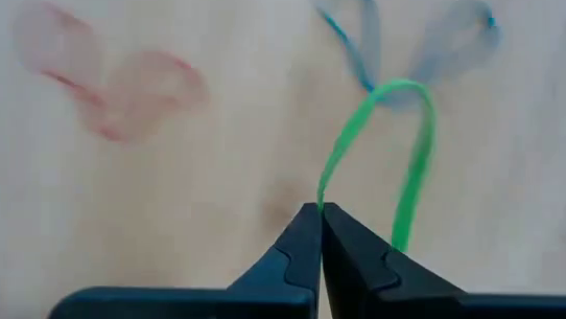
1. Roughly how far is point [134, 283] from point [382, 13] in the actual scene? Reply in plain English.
The vector from point [134, 283] to point [382, 13] has a length of 25.2 centimetres.
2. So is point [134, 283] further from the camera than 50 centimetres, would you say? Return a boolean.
False
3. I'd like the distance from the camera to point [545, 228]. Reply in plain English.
In camera coordinates, point [545, 228] has a depth of 21.7 centimetres.
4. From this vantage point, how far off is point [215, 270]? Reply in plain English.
Looking through the camera, point [215, 270] is about 24.2 centimetres away.
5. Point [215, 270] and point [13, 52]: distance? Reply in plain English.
Taking depth into account, point [215, 270] and point [13, 52] are 20.2 centimetres apart.
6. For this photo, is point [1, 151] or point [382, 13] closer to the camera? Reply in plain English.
Comparing how far point [1, 151] and point [382, 13] are from the camera, the nearer is point [382, 13].
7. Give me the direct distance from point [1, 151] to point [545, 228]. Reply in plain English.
Measured point to point, point [1, 151] and point [545, 228] are 37.4 centimetres apart.
